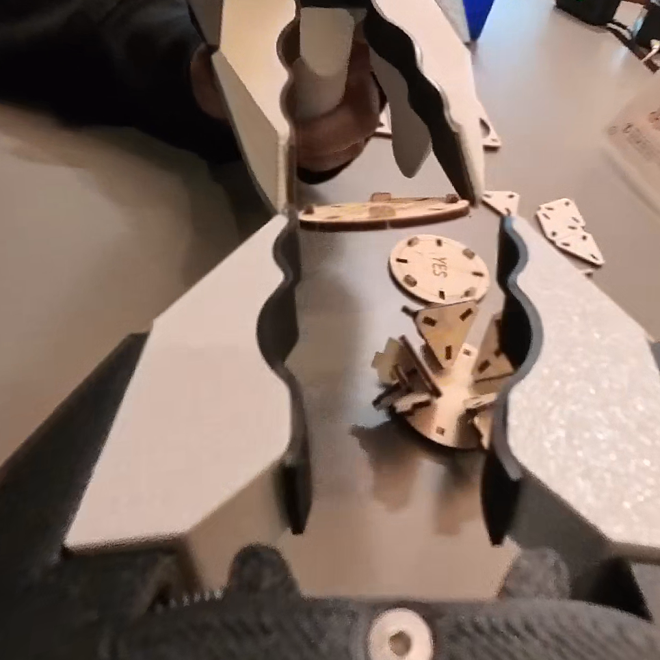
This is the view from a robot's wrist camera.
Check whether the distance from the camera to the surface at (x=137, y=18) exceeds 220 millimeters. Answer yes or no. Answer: yes
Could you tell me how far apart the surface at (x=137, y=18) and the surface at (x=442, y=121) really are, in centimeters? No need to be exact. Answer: ~21 centimeters
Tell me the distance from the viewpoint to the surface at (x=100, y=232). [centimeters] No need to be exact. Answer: ~27 centimeters
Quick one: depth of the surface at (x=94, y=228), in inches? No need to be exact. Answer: ~11 inches
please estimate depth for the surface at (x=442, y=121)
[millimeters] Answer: ~166 millimeters
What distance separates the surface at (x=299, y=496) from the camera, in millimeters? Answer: ~82 millimeters
